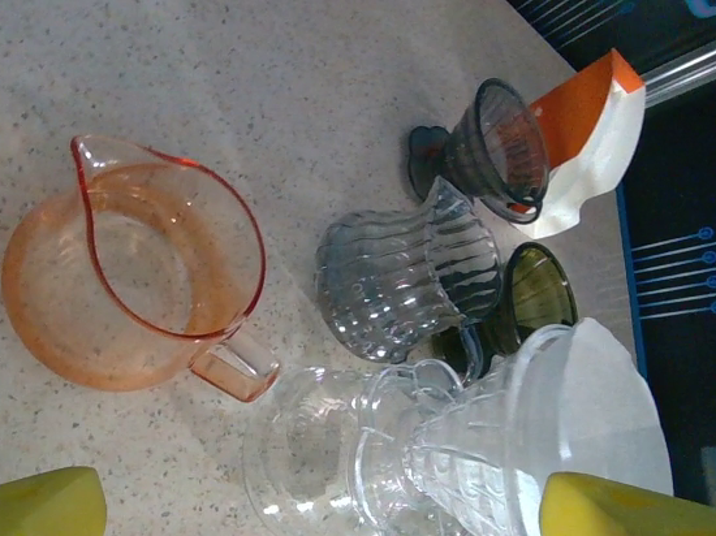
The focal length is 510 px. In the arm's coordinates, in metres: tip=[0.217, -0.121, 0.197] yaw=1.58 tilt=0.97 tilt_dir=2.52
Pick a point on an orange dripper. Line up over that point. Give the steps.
Orange dripper: at (145, 286)
Spot straight below the gripper: (55, 462)
Offset right in the picture ≈ 0.033 m
Offset up in the picture ≈ 0.091 m
Picture right, in the arm's axes = (cos(yaw), sin(yaw)) = (cos(1.58), sin(1.58)) = (-0.009, 1.000)
Picture up, in the arm's axes = (-sin(yaw), cos(yaw)) = (-1.000, -0.009)
Move = offset right × picture right + offset up × picture up = 0.033 × (-0.009, 1.000) + 0.091 × (-1.000, -0.009) = (-0.091, 0.032) m
New position = tip + move = (0.217, -0.121) + (-0.091, 0.032) = (0.126, -0.089) m
Length of the move = √((-0.091)² + 0.032²) = 0.096 m
Already lined up (within 0.02 m)? 0.096 ≥ 0.02, so no
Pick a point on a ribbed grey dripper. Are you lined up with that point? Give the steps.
Ribbed grey dripper: at (405, 280)
Spot straight below the gripper: (55, 462)
Offset right in the picture ≈ 0.156 m
Offset up in the picture ≈ 0.103 m
Picture right, in the arm's axes = (cos(yaw), sin(yaw)) = (cos(1.58), sin(1.58)) = (-0.009, 1.000)
Picture up, in the arm's axes = (-sin(yaw), cos(yaw)) = (-1.000, -0.009)
Move = offset right × picture right + offset up × picture up = 0.156 × (-0.009, 1.000) + 0.103 × (-1.000, -0.009) = (-0.104, 0.155) m
New position = tip + move = (0.217, -0.121) + (-0.104, 0.155) = (0.113, 0.034) m
Length of the move = √((-0.104)² + 0.155²) = 0.187 m
Lined up (within 0.02 m)? 0.187 ≥ 0.02, so no
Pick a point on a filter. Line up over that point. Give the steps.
Filter: at (607, 397)
Spot straight below the gripper: (55, 462)
Offset right in the picture ≈ 0.138 m
Offset up in the picture ≈ 0.027 m
Picture right, in the arm's axes = (cos(yaw), sin(yaw)) = (cos(1.58), sin(1.58)) = (-0.009, 1.000)
Picture up, in the arm's axes = (-sin(yaw), cos(yaw)) = (-1.000, -0.009)
Move = offset right × picture right + offset up × picture up = 0.138 × (-0.009, 1.000) + 0.027 × (-1.000, -0.009) = (-0.028, 0.138) m
New position = tip + move = (0.217, -0.121) + (-0.028, 0.138) = (0.189, 0.017) m
Length of the move = √((-0.028)² + 0.138²) = 0.141 m
Already lined up (within 0.02 m)? 0.141 ≥ 0.02, so no
